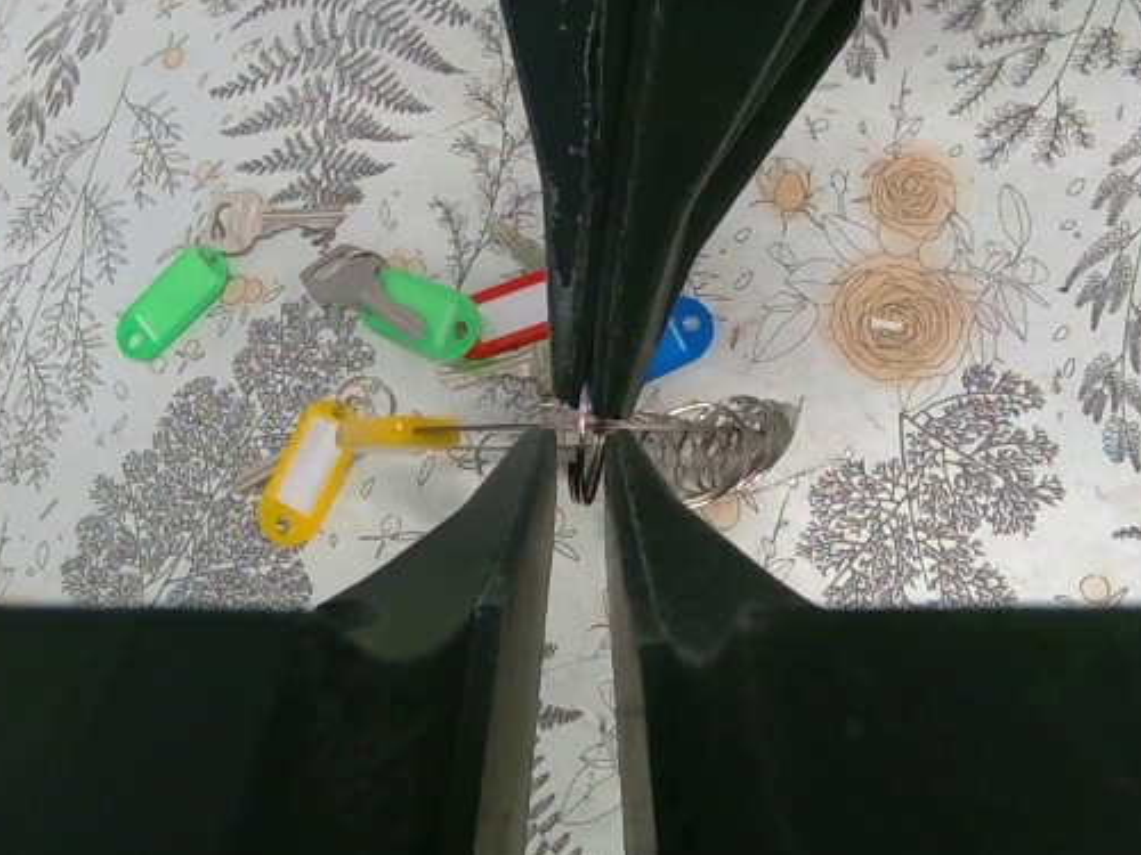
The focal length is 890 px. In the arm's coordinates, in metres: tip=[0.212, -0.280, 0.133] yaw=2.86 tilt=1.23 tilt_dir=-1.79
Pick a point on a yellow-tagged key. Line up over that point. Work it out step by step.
Yellow-tagged key: at (313, 468)
Where the gripper would land: (573, 443)
Offset right in the image ≈ -0.107 m
Offset up in the image ≈ 0.021 m, ignoring height (the point only appears below the landing spot because of the viewpoint)
Image right, in the arm's axes = (cos(yaw), sin(yaw)) = (cos(2.86), sin(2.86)) = (-0.961, 0.278)
Image up, in the arm's axes = (-sin(yaw), cos(yaw)) = (-0.278, -0.961)
Move = offset right × image right + offset up × image up = -0.107 × (-0.961, 0.278) + 0.021 × (-0.278, -0.961) = (0.097, -0.050) m
New position = tip + move = (0.212, -0.280) + (0.097, -0.050) = (0.309, -0.330) m
Length of the move = √(0.097² + (-0.050)²) = 0.109 m
Lined up before moving (within 0.02 m)? 0.109 ≥ 0.02, so no
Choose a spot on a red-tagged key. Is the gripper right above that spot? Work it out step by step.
Red-tagged key: at (512, 308)
Where the gripper would land: (573, 443)
Offset right in the image ≈ -0.044 m
Offset up in the image ≈ 0.072 m
Image right, in the arm's axes = (cos(yaw), sin(yaw)) = (cos(2.86), sin(2.86)) = (-0.961, 0.278)
Image up, in the arm's axes = (-sin(yaw), cos(yaw)) = (-0.278, -0.961)
Move = offset right × image right + offset up × image up = -0.044 × (-0.961, 0.278) + 0.072 × (-0.278, -0.961) = (0.022, -0.081) m
New position = tip + move = (0.212, -0.280) + (0.022, -0.081) = (0.234, -0.361) m
Length of the move = √(0.022² + (-0.081)²) = 0.084 m
Lined up (within 0.02 m)? 0.084 ≥ 0.02, so no
